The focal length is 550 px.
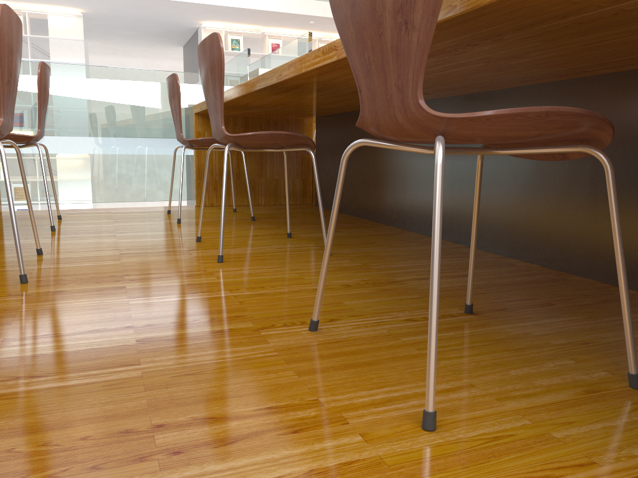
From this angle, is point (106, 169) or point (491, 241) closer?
point (491, 241)

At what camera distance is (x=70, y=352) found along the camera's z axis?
0.94 m

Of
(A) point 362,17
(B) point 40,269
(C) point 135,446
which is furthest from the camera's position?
(B) point 40,269

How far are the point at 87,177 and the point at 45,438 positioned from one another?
2.74 m

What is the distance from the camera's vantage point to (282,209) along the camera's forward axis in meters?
3.29

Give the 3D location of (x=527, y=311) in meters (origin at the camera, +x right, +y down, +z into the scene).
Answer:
(0.46, 0.16, 1.22)

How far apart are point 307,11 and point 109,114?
5750 mm

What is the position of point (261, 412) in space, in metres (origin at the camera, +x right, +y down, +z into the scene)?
(-0.08, 0.23, 0.73)

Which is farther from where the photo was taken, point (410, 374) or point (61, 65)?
point (61, 65)

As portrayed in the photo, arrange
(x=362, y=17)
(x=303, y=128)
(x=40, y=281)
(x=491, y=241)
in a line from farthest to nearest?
1. (x=303, y=128)
2. (x=491, y=241)
3. (x=40, y=281)
4. (x=362, y=17)

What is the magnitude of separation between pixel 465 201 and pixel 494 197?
0.53 feet

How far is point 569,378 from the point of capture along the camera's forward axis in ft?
2.81

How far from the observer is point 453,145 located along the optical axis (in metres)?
2.11

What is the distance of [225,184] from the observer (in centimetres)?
171

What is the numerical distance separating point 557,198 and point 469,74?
46 centimetres

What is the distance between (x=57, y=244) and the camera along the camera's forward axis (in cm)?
199

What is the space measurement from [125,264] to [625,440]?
139cm

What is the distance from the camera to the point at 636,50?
3.72 feet

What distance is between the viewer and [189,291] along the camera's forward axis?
1352 mm

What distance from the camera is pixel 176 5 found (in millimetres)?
7707

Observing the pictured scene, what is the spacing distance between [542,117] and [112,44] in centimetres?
1141

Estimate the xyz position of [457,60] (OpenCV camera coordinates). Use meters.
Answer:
(0.32, -0.42, 1.28)

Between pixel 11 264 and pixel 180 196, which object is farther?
pixel 180 196
